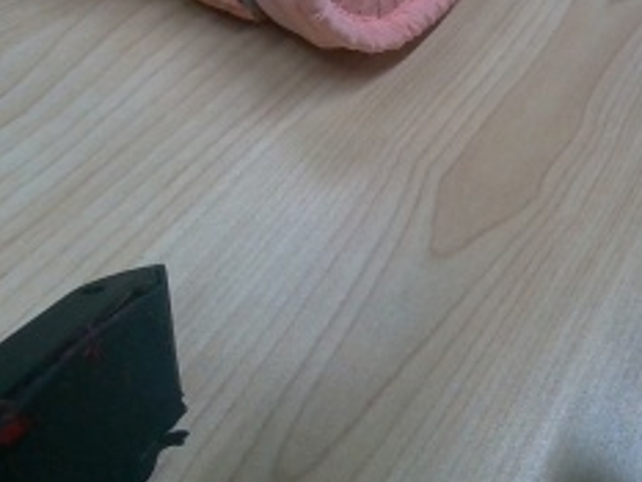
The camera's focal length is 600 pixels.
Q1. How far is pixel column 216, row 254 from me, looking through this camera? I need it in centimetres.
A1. The camera is 13.6 centimetres from pixel column 216, row 254.

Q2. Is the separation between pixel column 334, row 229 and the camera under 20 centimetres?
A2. yes

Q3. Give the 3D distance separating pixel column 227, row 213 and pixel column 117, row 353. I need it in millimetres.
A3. Roughly 70 millimetres in a straight line.

